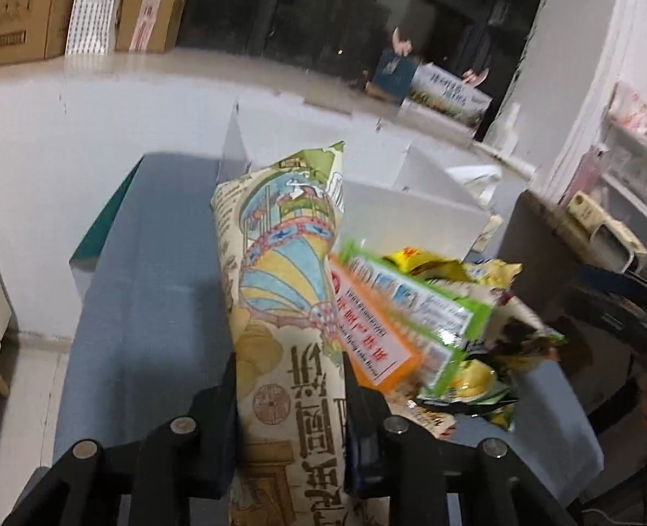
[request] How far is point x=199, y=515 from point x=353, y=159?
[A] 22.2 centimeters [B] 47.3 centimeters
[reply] B
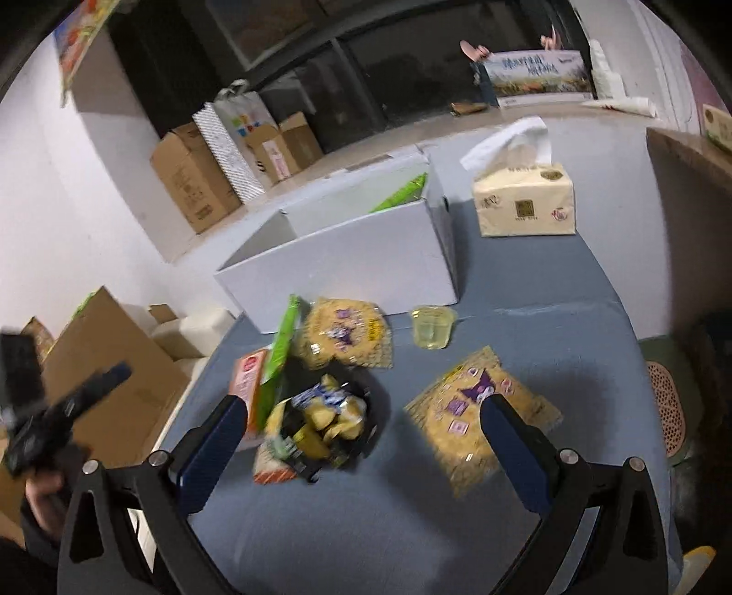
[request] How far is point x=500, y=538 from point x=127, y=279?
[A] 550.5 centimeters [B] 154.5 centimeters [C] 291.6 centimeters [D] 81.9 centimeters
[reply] B
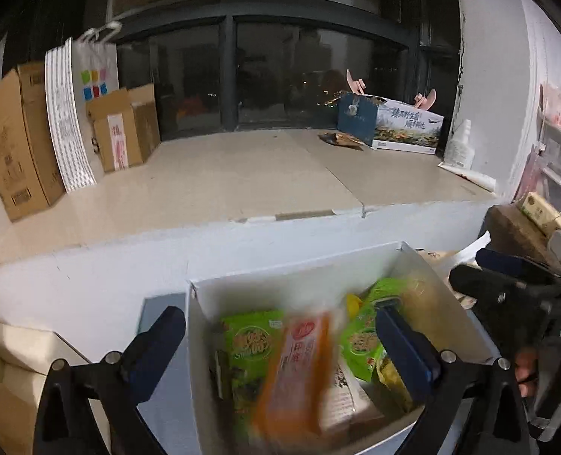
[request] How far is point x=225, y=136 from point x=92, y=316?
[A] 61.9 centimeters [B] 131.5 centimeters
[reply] A
